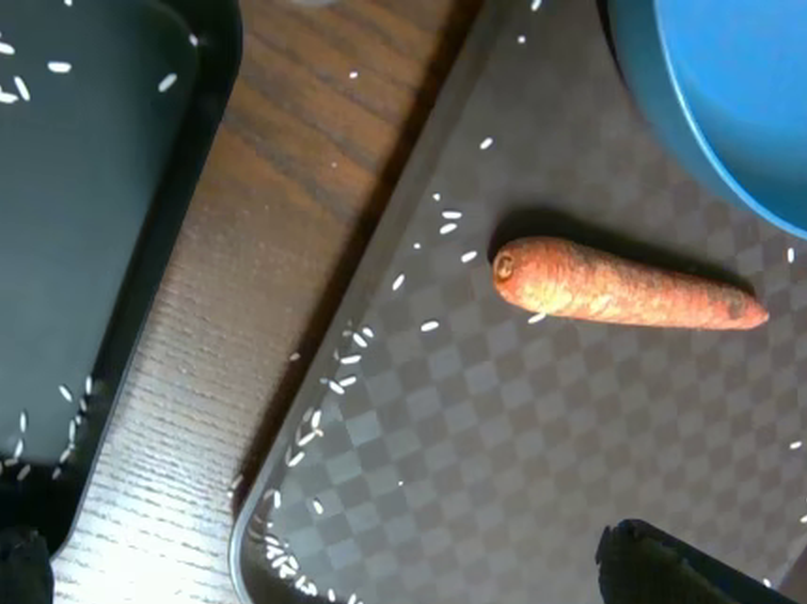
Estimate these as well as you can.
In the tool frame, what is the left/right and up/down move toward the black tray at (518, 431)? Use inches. Right: 3.2 inches and down: 2.8 inches.
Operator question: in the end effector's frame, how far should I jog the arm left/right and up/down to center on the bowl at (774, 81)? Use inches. Right: 6.8 inches and up: 2.3 inches.
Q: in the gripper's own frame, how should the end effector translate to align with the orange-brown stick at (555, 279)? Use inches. Right: 3.1 inches and up: 0.0 inches.
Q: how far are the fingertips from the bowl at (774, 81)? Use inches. 10.0 inches.
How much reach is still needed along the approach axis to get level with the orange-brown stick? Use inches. 4.8 inches.
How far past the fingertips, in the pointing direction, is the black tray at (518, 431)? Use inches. 5.4 inches.
